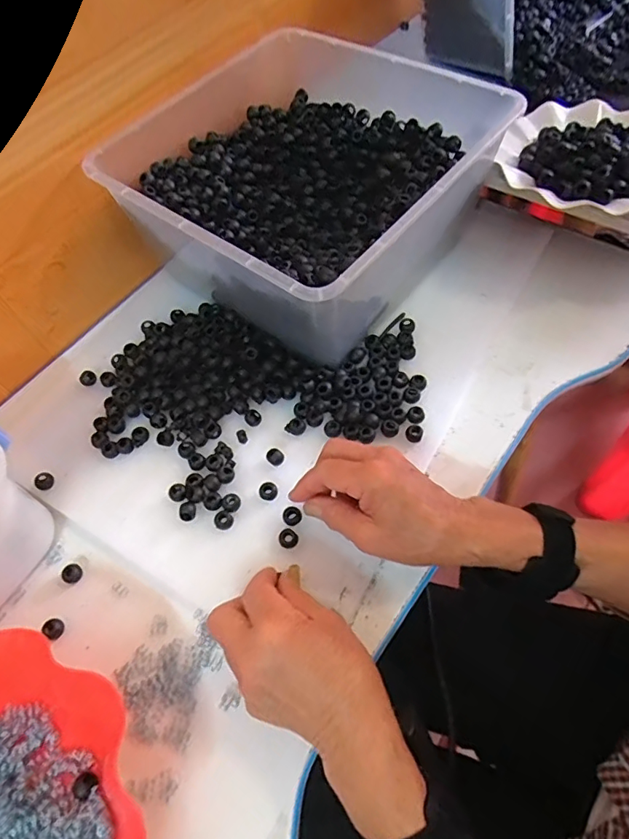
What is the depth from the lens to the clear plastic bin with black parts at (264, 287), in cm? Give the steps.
Opposite edges: (249, 321), (489, 83)
Real span across the view ≈ 33.3 cm
Apparent span = √((489 - 249)² + (321 - 83)²) = 338 px
Focal length ≈ 500 px
Distance = focal length · real span / apparent span = 500 · 33.3 / 338 = 49.3 cm
